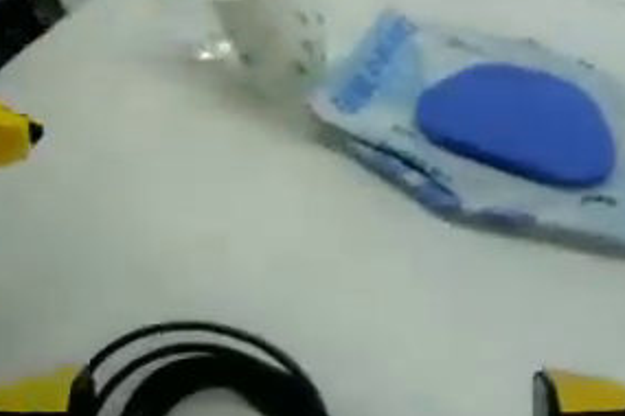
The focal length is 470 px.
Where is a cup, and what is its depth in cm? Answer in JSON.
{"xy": [273, 7], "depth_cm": 23.7}
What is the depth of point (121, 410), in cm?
17.2
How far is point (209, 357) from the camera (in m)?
0.17
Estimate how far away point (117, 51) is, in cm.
40.0
